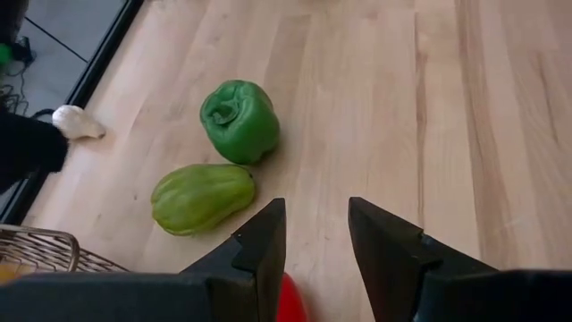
Would you say the green pepper at (x=238, y=120) is wider than 2 inches? Reply YES or NO.
Answer:
YES
How far off is the green pepper at (x=238, y=120) from whoever took this picture?
Answer:
10.6 inches
